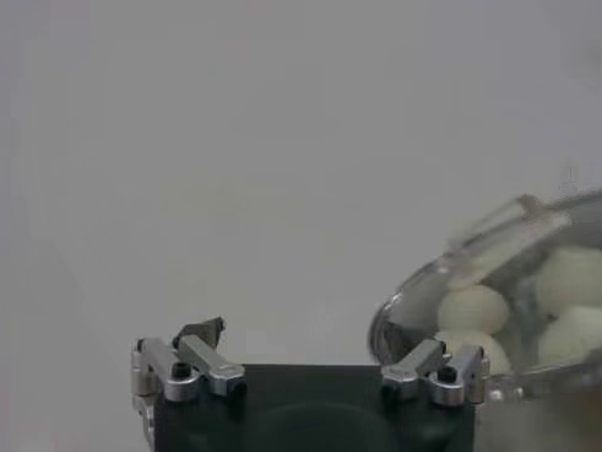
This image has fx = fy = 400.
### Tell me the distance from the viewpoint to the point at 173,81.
Somewhere near 65 centimetres.

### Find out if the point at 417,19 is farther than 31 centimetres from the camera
yes

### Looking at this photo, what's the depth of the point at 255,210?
Roughly 67 centimetres from the viewpoint.

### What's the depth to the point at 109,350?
64 centimetres from the camera.

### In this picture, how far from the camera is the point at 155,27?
Around 65 centimetres.

